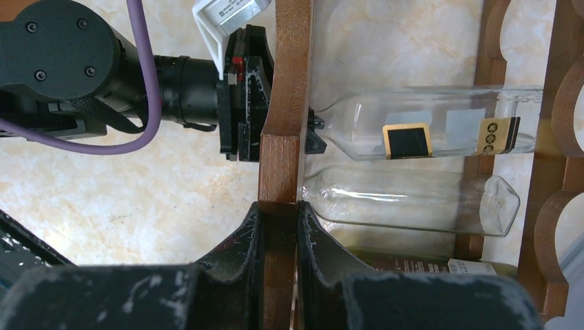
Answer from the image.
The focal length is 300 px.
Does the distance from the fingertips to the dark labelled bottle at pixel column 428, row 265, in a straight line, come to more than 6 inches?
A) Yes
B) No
A)
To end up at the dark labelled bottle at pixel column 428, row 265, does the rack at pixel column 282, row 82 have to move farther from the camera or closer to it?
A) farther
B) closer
A)
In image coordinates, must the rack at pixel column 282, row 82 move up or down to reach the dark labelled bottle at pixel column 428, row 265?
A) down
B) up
A)
